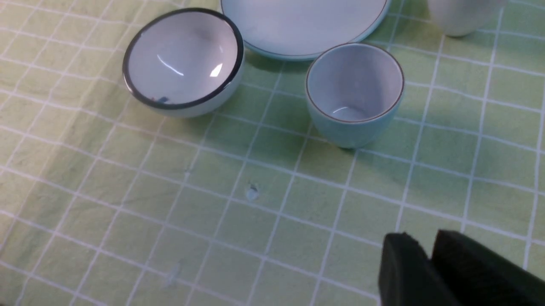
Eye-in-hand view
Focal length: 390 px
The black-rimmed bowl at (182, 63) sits 0.384 metres from the camera.
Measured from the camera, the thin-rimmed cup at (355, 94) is 0.349 metres away.
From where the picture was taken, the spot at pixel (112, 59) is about 0.432 metres away.
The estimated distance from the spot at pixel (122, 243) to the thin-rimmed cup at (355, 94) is 0.248 metres.
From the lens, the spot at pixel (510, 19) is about 0.382 metres away.
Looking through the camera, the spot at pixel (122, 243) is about 0.345 metres away.
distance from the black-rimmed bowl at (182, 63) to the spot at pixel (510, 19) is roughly 0.326 metres
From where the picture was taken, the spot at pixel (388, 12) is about 0.406 metres away.
